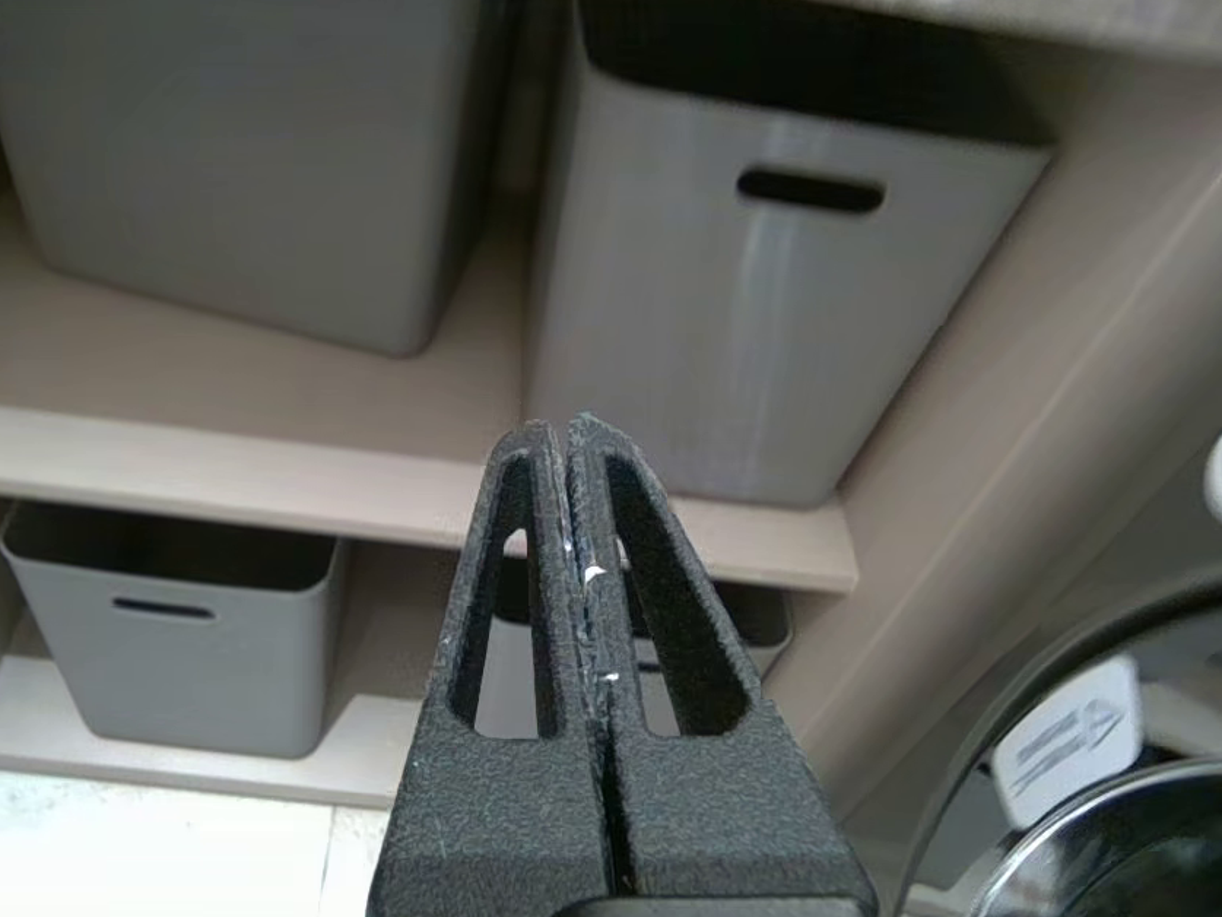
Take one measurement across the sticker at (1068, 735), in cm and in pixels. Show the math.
Physical size: about 4.2 cm
Endpoints: (1046, 698), (1095, 781)
Apparent size = sqrt((1095 - 1046)^2 + (781 - 698)^2) = 96 px
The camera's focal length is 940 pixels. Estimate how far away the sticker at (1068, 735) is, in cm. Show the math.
Distance = focal length * physical size / apparent size = 940 * 4.2 / 96 = 41.1 cm
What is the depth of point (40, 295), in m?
0.743
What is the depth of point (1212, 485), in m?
0.365
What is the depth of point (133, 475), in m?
0.634
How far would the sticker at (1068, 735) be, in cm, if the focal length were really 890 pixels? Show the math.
Distance = focal length * physical size / apparent size = 890 * 4.2 / 96 = 38.9 cm
